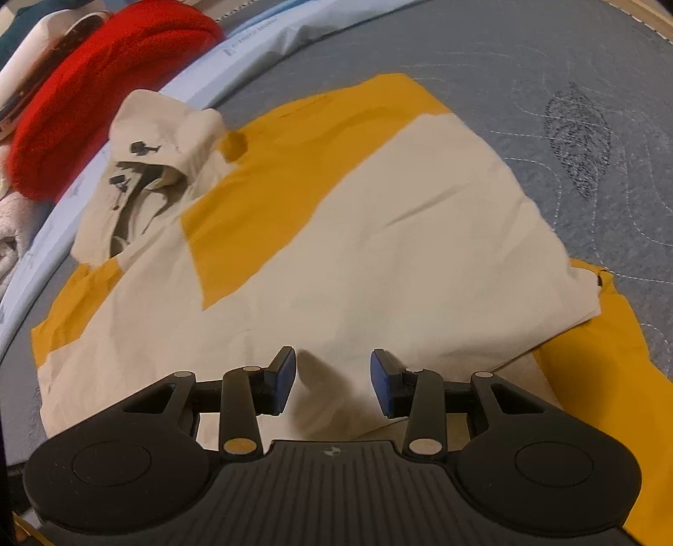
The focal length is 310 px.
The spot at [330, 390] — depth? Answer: From the lens, the spot at [330, 390] is about 17 centimetres away.
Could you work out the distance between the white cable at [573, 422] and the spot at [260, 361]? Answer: The camera can't see the white cable from here.
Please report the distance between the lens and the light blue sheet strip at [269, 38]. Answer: The light blue sheet strip at [269, 38] is at a depth of 40 centimetres.
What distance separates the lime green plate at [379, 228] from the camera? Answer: I can't see the lime green plate here.
